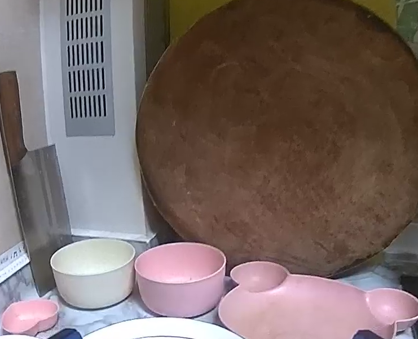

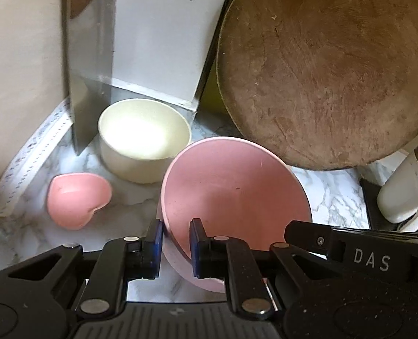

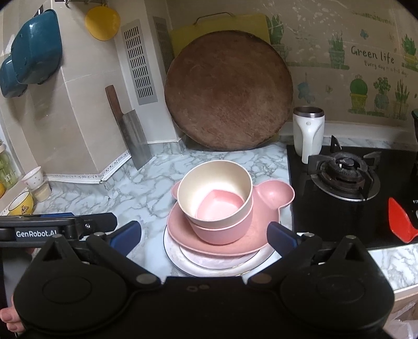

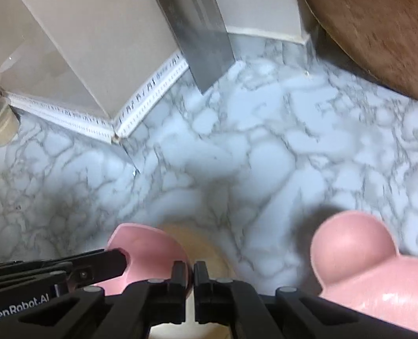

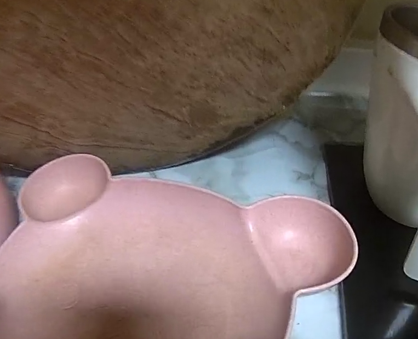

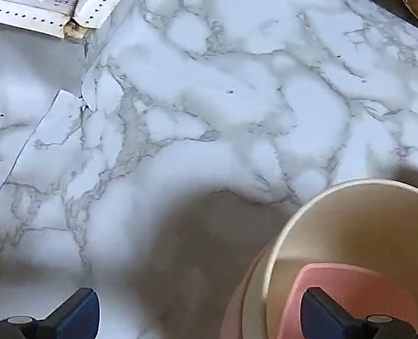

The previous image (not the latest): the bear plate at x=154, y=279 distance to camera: 256 millimetres.
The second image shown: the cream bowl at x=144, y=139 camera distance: 384 millimetres.
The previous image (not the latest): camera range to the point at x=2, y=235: 272 millimetres.
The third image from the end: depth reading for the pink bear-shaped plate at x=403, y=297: 191 millimetres.
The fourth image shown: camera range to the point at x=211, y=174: 355 millimetres.
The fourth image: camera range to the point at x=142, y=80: 365 millimetres.
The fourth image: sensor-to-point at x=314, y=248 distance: 217 millimetres.
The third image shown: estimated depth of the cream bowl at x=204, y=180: 329 millimetres.
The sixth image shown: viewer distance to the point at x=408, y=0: 429 millimetres.
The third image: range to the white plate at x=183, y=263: 293 millimetres.
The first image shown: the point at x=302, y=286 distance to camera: 504 millimetres.
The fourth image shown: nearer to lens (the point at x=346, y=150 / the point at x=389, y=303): The point at x=389, y=303.
